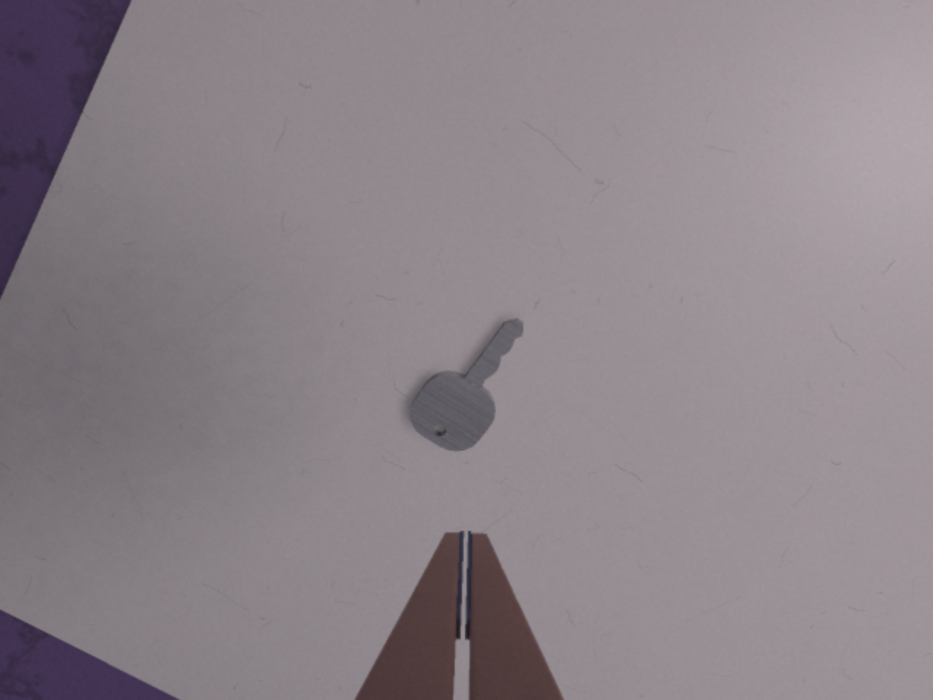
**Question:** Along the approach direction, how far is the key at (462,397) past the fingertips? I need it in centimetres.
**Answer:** 8.3

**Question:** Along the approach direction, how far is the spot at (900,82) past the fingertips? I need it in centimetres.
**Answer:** 8.2

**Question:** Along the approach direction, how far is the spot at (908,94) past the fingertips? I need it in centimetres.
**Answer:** 8.2

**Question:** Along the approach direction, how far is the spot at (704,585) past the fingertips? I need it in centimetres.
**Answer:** 8.3

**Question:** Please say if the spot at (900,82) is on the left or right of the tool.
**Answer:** right

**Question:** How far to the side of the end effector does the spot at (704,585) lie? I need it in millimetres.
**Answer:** 81 to the right

